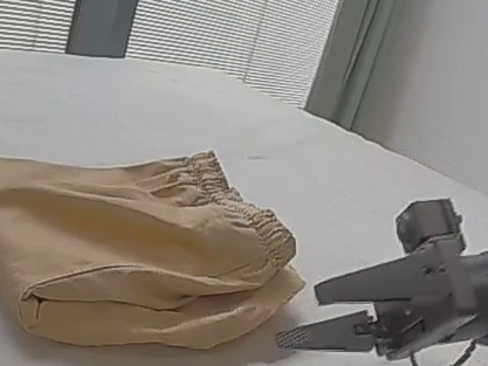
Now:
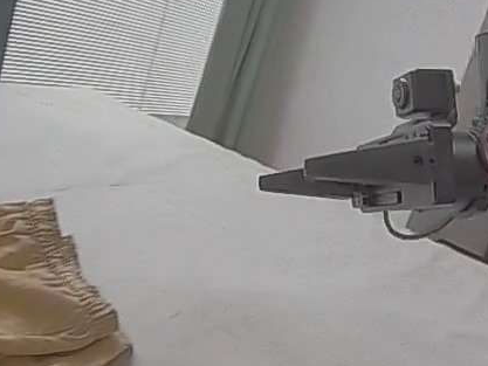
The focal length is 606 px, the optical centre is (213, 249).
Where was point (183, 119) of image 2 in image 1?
[301, 105]
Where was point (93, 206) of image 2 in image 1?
[242, 172]
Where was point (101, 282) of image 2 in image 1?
hidden
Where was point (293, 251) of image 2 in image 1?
hidden
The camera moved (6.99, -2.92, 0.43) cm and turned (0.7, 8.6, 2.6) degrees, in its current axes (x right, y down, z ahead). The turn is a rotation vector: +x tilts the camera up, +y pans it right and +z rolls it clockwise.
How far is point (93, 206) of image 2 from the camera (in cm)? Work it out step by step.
Same point in image 1: (242, 172)
Lens distortion: small
With the camera's turn undone = (242, 172) rotated by (-0.7, -8.6, -2.6) degrees = (147, 180)
Parallax in x = 147 - 93 = 54 px
Pixels from centre = 147 - 213 = -66 px
Depth = (focal length * move right - pixels from centre * move ahead) / parallax = (606 * 6.99 - (-66) * 0.43) / 54 = (4235.94 - (-28.38)) / 54 = 4264.32 / 54 = 79.0 cm
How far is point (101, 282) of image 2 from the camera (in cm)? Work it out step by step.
Same point in image 1: hidden, so can't triangulate
Depth ≈ 61.1 cm
